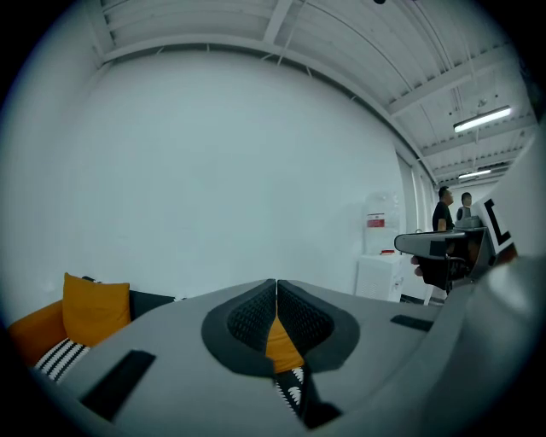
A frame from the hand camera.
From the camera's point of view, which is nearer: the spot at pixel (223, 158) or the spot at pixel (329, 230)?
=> the spot at pixel (223, 158)
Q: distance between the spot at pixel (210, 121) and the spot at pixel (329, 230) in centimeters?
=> 101.9 cm
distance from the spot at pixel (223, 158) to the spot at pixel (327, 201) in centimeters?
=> 69.5 cm
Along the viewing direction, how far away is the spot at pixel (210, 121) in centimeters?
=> 61.7 cm
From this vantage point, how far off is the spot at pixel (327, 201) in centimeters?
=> 83.5 cm
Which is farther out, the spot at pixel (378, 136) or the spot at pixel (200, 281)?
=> the spot at pixel (378, 136)
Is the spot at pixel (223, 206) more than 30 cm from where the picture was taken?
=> yes
